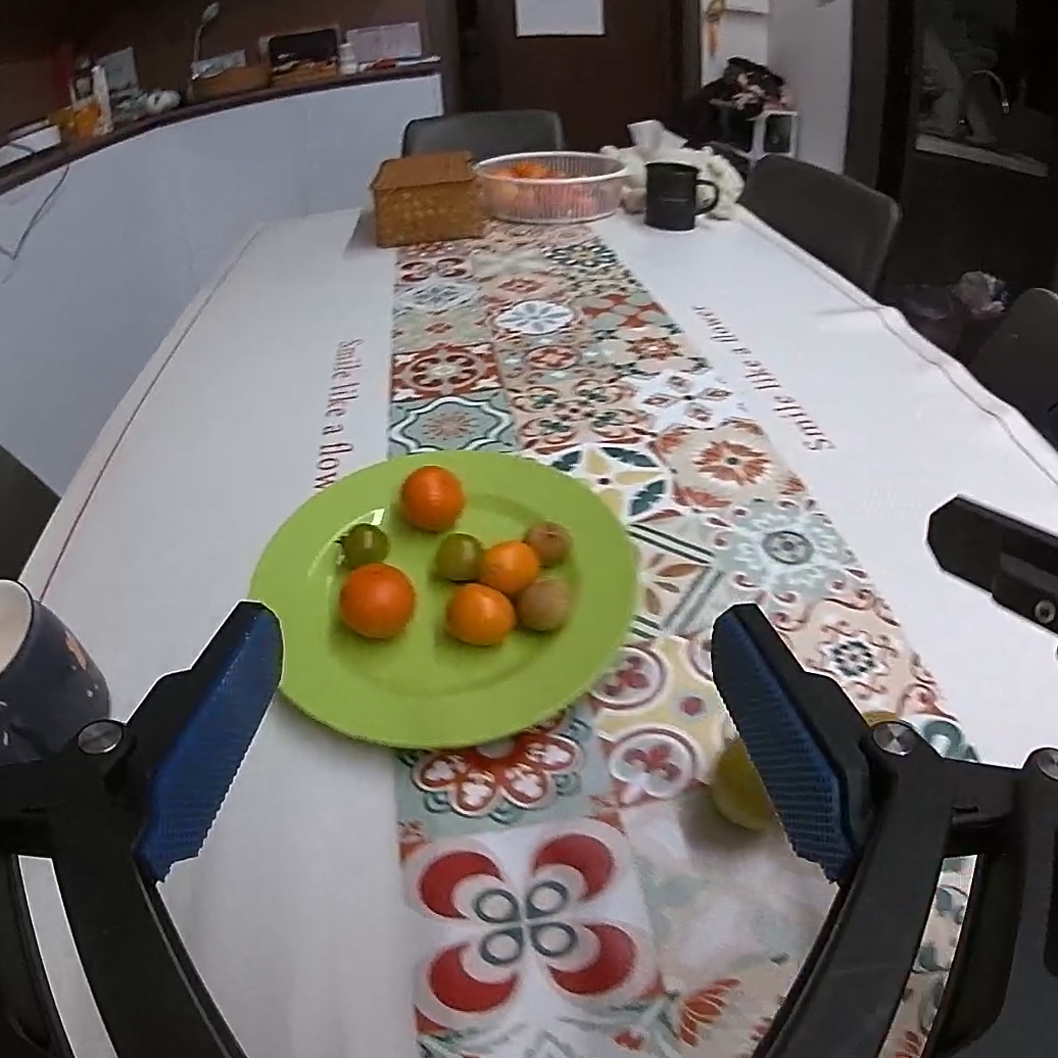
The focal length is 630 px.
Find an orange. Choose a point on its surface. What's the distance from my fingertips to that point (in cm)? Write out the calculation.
Where the fingertips would meet: pixel (495, 606), depth ~ 13.1 cm
Orange: pixel (376, 594), depth ~ 31.0 cm
Ahead = object depth - fingertip depth = 31.0 - 13.1 = 17.9 cm
Right of the fingertips ~ -6.1 cm
Down from the fingertips ~ 4.2 cm
Straight-line distance = sqrt(ahead**2 + right**2 + down**2) = sqrt(17.9**2 + (-6.1)**2 + 4.2**2) = 19.4 cm
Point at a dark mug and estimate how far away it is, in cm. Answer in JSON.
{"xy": [670, 184], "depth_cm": 86.0}
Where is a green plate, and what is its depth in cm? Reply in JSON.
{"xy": [415, 691], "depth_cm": 29.5}
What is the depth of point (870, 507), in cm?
38.5
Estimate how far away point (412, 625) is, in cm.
33.2
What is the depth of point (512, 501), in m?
0.400
